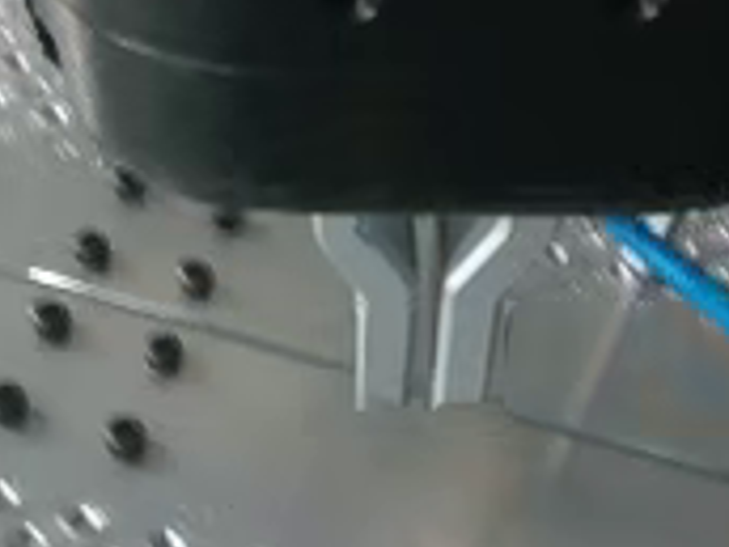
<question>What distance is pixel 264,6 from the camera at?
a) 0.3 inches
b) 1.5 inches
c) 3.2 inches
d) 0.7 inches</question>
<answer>c</answer>
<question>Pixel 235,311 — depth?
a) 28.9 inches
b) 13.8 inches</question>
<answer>b</answer>
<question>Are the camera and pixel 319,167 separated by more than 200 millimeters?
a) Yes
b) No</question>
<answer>b</answer>
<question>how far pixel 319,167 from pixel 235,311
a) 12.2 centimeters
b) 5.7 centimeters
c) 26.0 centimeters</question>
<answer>c</answer>
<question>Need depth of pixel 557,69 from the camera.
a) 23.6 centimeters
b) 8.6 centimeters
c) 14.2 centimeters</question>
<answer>b</answer>
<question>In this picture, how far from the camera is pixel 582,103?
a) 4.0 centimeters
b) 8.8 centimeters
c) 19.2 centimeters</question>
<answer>b</answer>
